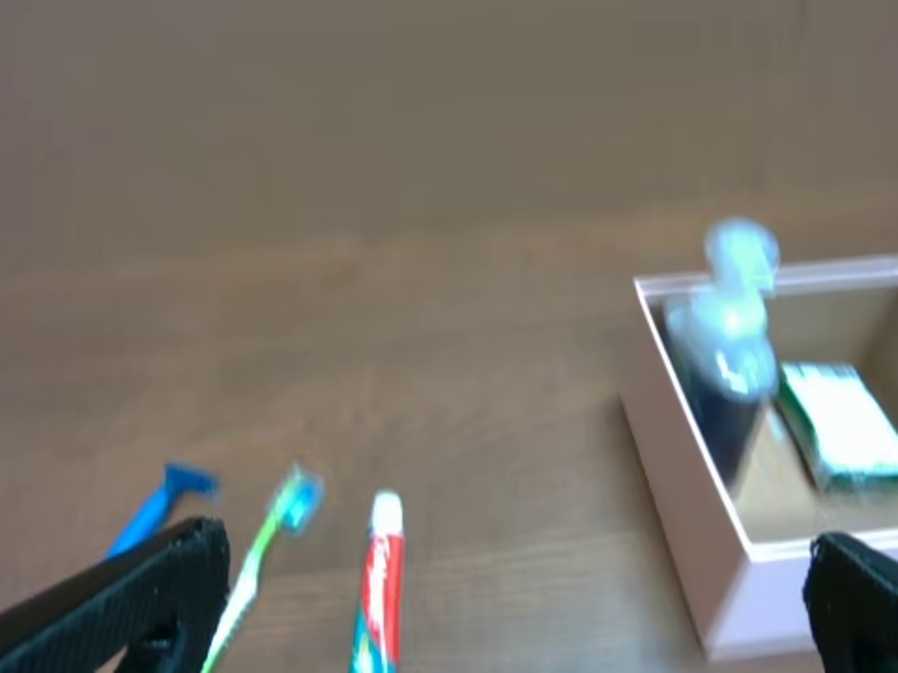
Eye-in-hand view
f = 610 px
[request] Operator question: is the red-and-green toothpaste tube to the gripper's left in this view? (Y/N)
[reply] Y
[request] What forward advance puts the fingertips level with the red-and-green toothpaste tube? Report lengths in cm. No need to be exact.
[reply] 15 centimetres along the approach axis.
